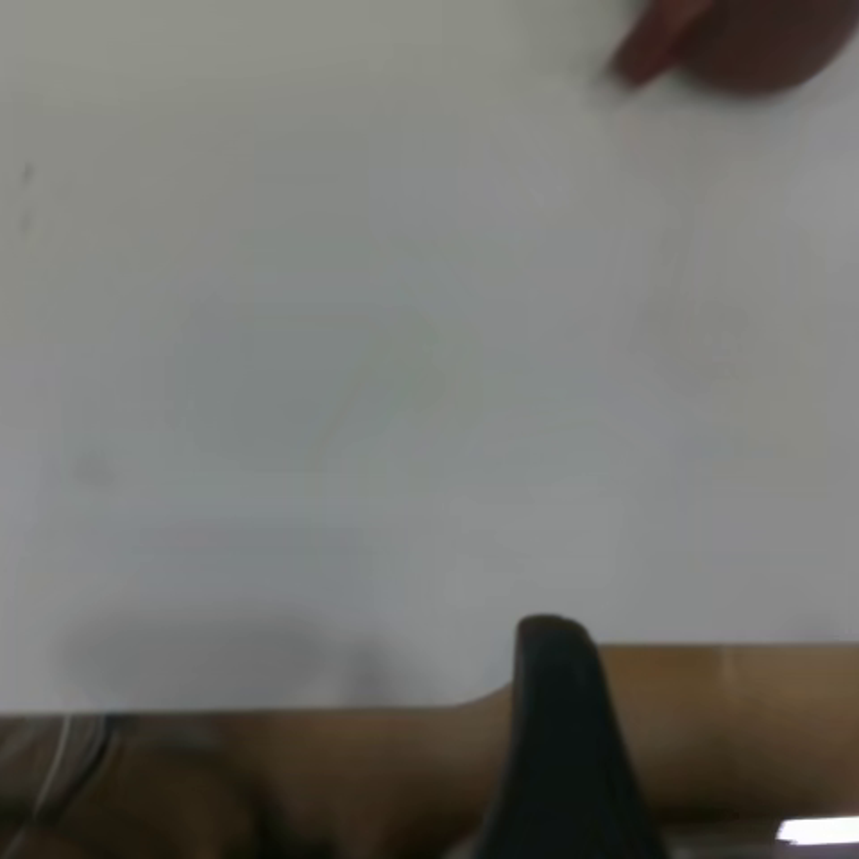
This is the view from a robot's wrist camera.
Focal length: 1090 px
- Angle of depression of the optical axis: 79°
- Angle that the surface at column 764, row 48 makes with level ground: 81°
